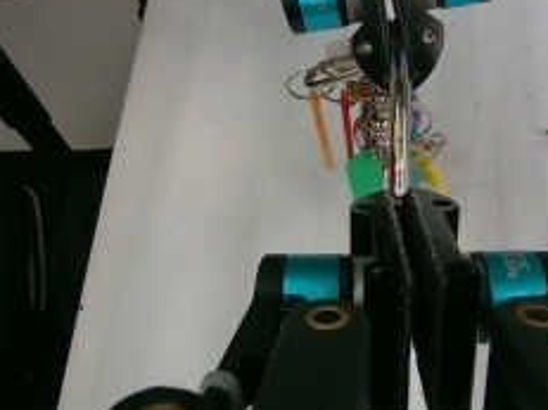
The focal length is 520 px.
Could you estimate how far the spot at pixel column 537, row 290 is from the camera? 7.4 centimetres
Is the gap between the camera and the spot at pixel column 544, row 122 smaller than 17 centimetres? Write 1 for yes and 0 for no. 0
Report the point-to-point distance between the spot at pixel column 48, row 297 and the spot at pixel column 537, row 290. 39.1 centimetres
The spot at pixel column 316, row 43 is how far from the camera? 33.9 centimetres
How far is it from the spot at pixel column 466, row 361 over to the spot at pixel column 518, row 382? 1.9 centimetres
